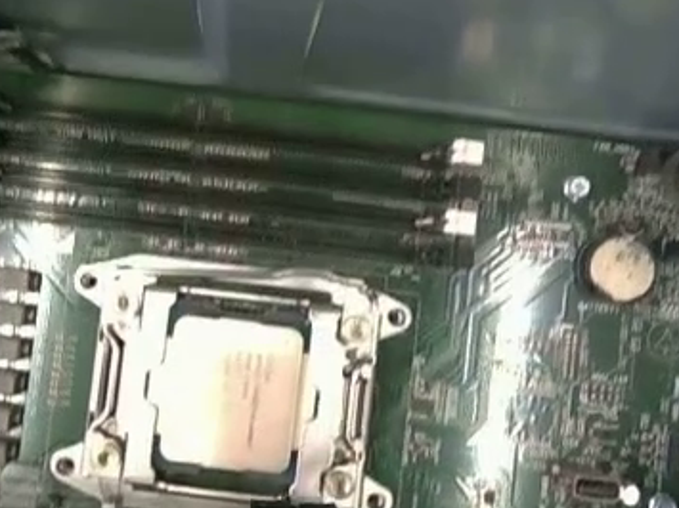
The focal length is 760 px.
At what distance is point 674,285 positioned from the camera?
0.832 feet

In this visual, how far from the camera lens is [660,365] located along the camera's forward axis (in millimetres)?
251

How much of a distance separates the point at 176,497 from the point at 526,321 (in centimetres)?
12.2

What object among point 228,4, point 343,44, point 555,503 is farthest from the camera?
point 555,503

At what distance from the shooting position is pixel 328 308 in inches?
9.12

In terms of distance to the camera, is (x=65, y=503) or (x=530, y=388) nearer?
(x=65, y=503)

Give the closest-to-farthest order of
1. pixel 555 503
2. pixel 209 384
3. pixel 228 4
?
pixel 228 4 < pixel 209 384 < pixel 555 503

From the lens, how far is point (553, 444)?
0.245 meters

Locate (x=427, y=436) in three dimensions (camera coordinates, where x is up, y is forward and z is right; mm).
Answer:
(-57, 240, 27)

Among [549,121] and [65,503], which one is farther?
[549,121]

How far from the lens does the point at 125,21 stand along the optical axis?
195mm

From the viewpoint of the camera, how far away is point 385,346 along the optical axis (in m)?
0.240

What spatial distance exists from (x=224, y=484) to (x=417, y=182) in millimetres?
110

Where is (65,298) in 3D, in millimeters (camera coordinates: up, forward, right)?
(-14, 227, -85)

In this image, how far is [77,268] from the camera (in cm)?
22.8

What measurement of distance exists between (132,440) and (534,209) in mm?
144

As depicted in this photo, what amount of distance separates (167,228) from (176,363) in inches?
1.65

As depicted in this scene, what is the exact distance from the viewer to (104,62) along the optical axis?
22.9 cm

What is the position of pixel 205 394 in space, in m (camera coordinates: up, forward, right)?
(-0.042, 0.223, -0.040)

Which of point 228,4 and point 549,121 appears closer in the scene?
point 228,4

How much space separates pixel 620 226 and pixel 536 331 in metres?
0.042

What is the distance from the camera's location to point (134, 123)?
0.759 ft

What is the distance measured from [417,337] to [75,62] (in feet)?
0.453
